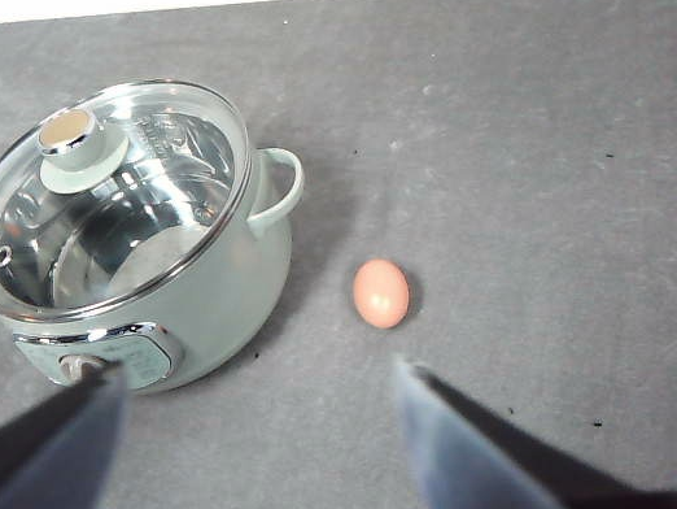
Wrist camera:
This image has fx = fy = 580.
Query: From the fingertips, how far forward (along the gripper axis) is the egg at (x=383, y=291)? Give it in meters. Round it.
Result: Approximately 0.29 m.
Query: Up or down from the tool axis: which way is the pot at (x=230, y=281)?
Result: Down.
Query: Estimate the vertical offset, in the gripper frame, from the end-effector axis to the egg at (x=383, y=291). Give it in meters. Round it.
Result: Down 0.11 m.
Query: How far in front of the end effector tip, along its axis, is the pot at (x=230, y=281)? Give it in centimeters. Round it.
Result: Approximately 27 cm.
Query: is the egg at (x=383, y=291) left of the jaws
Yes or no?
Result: No.
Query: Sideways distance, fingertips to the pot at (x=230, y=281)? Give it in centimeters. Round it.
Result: Left 3 cm.
